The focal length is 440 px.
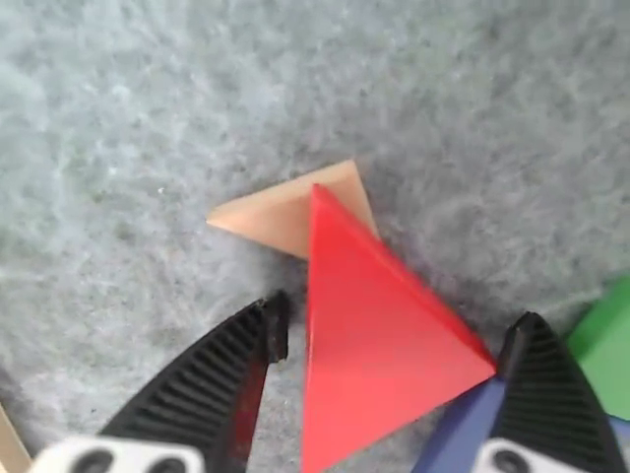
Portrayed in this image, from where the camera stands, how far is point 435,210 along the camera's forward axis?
10.5 centimetres

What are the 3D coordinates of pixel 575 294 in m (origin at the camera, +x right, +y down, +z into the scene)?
(0.064, 0.015, 0.113)

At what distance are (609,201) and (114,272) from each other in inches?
4.79

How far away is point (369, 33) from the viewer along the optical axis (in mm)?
90

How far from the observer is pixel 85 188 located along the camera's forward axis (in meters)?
0.105

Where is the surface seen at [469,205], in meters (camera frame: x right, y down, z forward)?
(0.034, -0.007, 0.104)

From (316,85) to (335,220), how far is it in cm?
2.9

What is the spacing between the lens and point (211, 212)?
10.5 centimetres

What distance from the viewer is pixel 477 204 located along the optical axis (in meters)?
0.104

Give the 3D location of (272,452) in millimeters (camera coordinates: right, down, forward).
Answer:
(-16, 67, 139)

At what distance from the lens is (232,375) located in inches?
3.68

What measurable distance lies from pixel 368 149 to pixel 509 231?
0.040m

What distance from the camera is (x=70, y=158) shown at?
102 mm

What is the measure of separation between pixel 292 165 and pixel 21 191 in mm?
65

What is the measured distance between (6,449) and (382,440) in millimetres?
113

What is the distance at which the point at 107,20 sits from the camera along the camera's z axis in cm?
9.0

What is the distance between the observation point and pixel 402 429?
0.443 ft

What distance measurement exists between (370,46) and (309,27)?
0.042 feet
